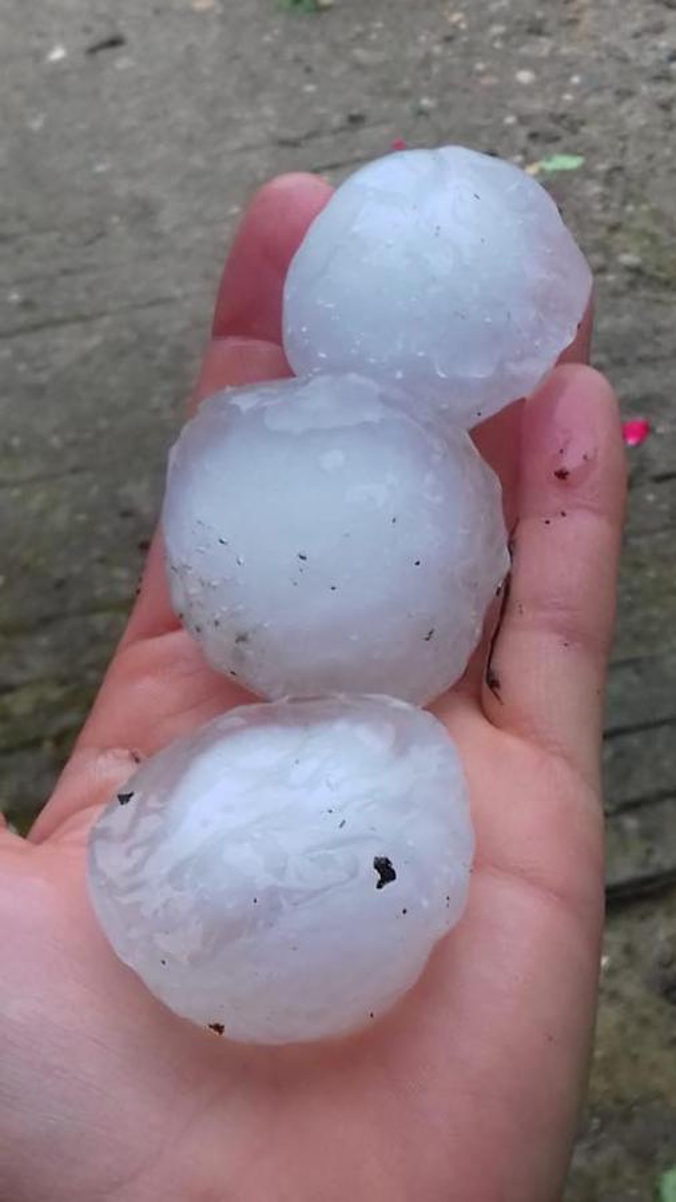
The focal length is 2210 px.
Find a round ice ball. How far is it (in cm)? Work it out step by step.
Position in the image: (286, 864)
Endpoints: (115, 947), (462, 781)
Apparent size = sqrt((462 - 115)^2 + (947 - 781)^2) = 385 px
Physical size: about 5.0 cm
Distance = focal length * physical size / apparent size = 2210 * 5.0 / 385 = 28.7 cm
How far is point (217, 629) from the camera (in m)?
0.315
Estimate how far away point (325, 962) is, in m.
0.282
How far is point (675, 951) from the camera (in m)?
0.378
